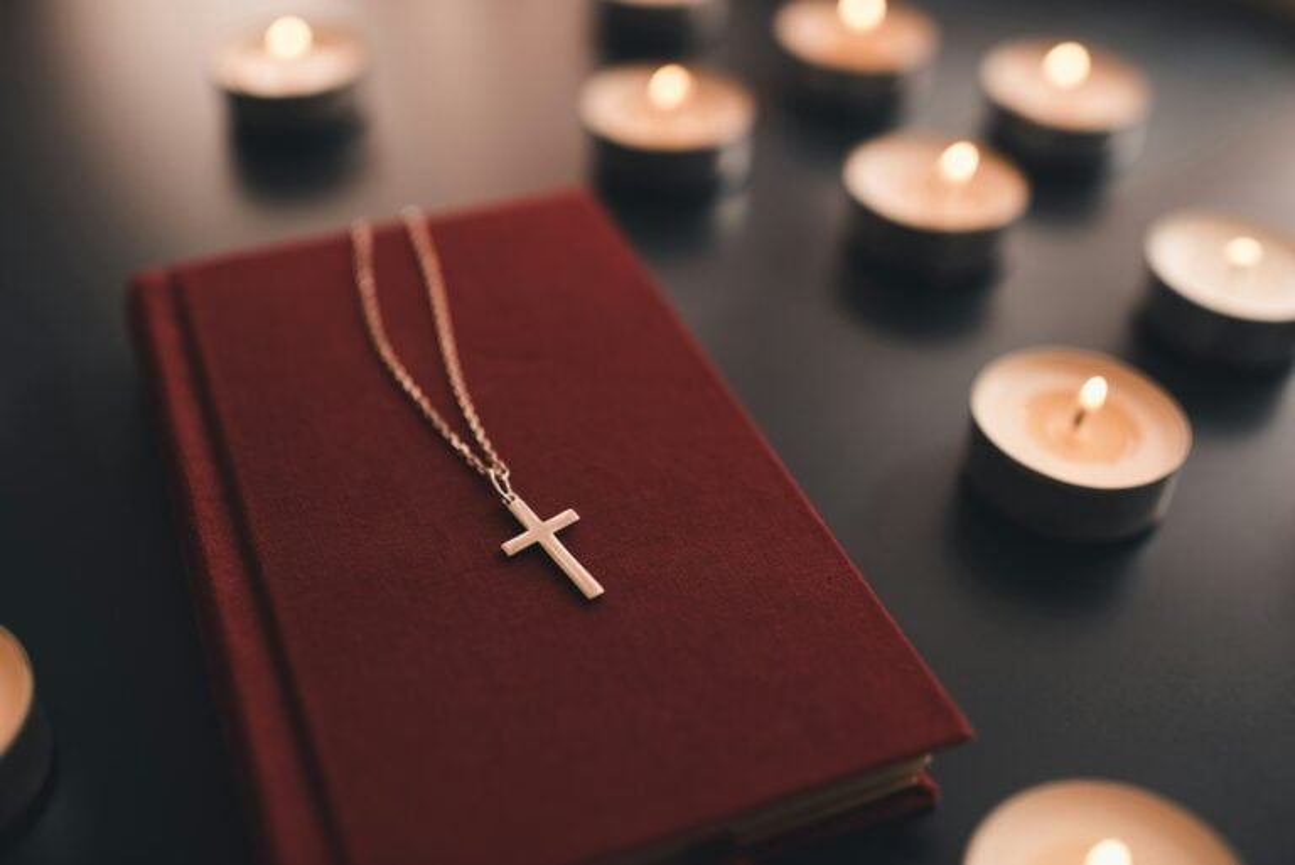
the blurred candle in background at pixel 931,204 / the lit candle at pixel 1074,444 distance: 0.079 meters.
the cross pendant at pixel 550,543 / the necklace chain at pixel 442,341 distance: 0.056 meters.
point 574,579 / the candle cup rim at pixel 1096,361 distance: 0.106 meters.
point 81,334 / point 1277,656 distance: 0.219 meters.
